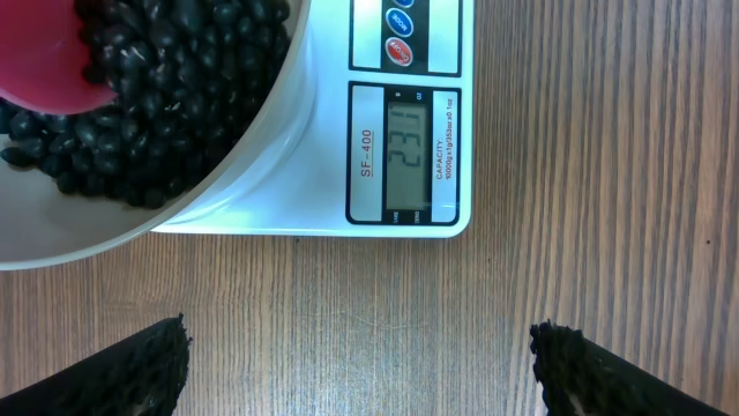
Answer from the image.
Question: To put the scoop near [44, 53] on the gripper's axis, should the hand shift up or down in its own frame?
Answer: You'd move up.

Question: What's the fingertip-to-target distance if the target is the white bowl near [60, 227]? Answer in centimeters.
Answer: The gap is 11.4 centimeters.

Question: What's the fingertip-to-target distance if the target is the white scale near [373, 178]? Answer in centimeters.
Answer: The gap is 9.6 centimeters.

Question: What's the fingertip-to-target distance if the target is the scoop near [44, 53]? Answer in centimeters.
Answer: The gap is 13.1 centimeters.

